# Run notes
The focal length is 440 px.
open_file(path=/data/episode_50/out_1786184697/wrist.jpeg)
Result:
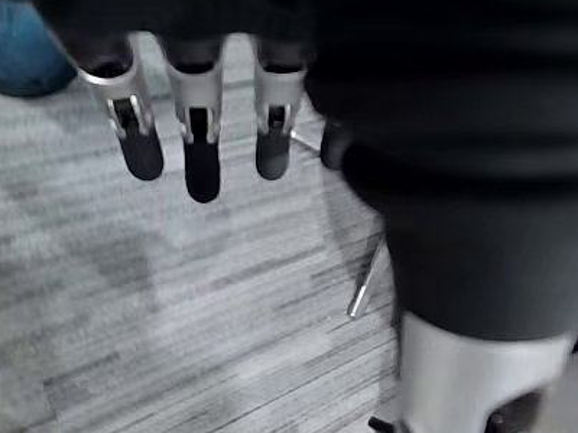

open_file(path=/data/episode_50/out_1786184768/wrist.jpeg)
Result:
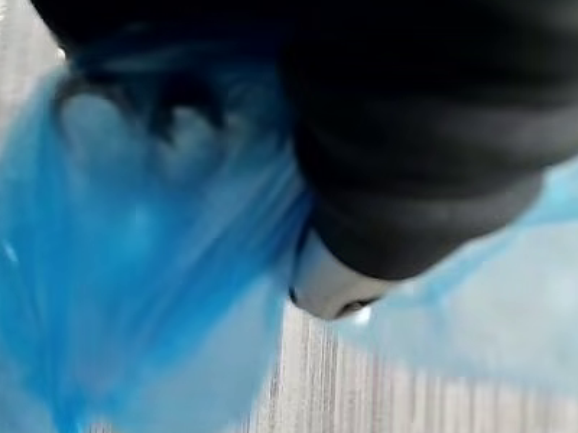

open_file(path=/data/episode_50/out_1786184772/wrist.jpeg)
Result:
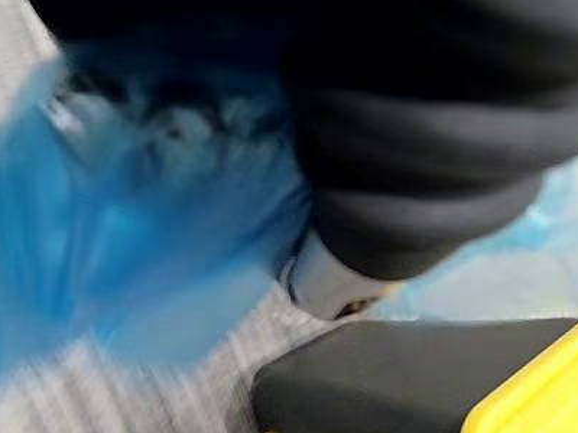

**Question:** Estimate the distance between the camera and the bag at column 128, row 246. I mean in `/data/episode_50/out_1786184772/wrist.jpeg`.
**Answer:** 3.6 in

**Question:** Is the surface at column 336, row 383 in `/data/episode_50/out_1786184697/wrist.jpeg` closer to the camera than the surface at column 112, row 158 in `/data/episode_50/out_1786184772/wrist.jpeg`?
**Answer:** no

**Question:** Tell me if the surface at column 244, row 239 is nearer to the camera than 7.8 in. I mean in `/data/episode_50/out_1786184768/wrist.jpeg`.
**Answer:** yes

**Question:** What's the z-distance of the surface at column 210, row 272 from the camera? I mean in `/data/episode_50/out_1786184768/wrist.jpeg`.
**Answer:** 4.0 in

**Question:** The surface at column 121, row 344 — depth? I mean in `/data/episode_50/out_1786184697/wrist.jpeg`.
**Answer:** 21.0 in

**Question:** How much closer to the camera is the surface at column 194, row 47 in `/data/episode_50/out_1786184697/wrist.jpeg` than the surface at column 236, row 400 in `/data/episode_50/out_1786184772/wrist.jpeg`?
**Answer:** 20.1 in

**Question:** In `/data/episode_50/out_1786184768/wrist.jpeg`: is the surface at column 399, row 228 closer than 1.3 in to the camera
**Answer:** no

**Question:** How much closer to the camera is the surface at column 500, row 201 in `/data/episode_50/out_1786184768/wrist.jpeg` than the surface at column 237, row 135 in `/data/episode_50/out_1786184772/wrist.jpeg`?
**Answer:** 0.8 in

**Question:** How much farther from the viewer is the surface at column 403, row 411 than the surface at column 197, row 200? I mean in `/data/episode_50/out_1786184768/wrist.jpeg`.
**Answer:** 29.0 in

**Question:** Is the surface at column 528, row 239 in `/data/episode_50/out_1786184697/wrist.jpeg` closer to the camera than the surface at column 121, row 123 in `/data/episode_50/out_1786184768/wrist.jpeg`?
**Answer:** yes

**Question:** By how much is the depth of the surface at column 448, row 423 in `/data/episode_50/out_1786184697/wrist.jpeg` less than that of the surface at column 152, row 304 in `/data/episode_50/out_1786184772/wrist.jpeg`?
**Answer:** 1.0 in

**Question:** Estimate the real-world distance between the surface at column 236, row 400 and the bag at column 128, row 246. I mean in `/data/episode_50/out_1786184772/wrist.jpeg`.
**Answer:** 23.5 in

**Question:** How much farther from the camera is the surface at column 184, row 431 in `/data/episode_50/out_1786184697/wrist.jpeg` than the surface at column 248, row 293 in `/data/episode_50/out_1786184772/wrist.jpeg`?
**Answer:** 18.0 in

